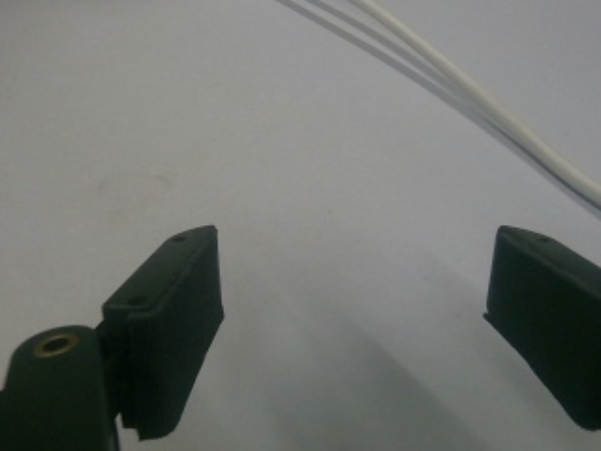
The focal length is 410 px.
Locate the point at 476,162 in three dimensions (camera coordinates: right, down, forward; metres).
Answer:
(0.079, -0.028, 0.181)

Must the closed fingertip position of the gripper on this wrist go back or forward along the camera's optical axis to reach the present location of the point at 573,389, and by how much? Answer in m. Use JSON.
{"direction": "back", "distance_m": 0.040}

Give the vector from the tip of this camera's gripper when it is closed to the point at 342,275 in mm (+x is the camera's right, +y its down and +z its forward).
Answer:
(4, 11, 32)

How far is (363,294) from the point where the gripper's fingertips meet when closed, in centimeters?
3.4

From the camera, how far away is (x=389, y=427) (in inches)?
4.47

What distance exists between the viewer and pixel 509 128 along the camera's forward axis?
19.2 centimetres

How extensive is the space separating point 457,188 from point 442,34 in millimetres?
133

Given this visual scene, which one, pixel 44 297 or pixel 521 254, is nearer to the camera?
pixel 521 254

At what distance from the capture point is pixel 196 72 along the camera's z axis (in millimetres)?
218

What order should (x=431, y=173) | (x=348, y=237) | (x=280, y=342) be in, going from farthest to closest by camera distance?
(x=431, y=173) > (x=348, y=237) > (x=280, y=342)

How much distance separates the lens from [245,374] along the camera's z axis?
12.2 centimetres

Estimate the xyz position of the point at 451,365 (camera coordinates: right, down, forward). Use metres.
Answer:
(0.047, 0.043, 0.125)

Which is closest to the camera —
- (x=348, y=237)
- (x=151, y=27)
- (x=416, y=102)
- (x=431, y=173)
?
(x=348, y=237)

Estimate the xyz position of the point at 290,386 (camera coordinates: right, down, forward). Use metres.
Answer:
(-0.003, 0.047, 0.120)

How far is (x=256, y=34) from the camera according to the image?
244 millimetres

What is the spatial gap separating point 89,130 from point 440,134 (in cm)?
16.3

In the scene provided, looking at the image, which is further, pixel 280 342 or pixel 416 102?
pixel 416 102

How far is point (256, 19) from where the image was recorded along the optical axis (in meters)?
0.256

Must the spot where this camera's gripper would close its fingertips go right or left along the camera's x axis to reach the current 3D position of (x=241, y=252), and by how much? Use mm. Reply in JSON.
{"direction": "left", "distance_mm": 33}

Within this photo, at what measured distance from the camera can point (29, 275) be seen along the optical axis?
140 mm

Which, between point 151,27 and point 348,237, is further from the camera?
point 151,27

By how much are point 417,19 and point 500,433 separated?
24.5 centimetres

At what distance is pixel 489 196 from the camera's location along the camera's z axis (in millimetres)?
169

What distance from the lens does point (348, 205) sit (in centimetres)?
16.4

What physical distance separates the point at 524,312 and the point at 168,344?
71 millimetres

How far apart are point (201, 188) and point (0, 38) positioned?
17.0 centimetres
